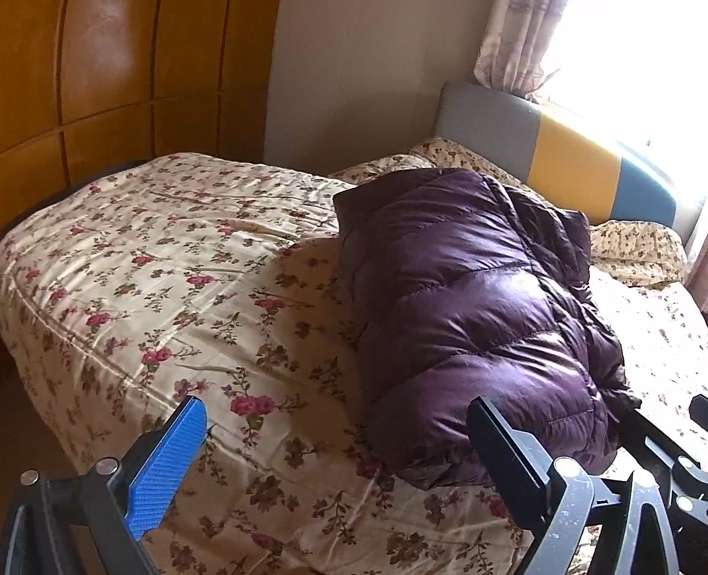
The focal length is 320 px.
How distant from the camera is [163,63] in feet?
2.68

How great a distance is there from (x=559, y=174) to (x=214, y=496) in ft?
4.22

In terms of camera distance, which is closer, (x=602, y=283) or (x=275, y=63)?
(x=602, y=283)

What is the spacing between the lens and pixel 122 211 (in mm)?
439

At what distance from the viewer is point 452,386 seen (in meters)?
0.15

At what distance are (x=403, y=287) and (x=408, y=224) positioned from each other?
0.243ft

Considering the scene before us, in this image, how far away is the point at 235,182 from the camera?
1.858 ft

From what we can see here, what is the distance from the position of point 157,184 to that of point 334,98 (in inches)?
46.55

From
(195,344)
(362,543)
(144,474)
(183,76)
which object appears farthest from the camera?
(183,76)

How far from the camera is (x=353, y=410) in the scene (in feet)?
0.72

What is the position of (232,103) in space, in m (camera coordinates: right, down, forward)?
(-0.562, -0.898, 1.283)

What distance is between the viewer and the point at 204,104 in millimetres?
1123

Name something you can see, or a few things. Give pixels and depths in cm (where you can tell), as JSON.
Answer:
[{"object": "floral bedspread", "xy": [171, 296], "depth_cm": 29.0}, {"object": "wooden wardrobe", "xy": [52, 69]}]

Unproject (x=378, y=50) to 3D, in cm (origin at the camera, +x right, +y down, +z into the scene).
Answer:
(13.1, -113.6, 122.3)

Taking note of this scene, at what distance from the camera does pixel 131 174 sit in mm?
560

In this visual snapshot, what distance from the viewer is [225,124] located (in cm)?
130.3

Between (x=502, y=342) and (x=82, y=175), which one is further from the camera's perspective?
(x=82, y=175)

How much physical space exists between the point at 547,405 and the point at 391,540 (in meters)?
0.12
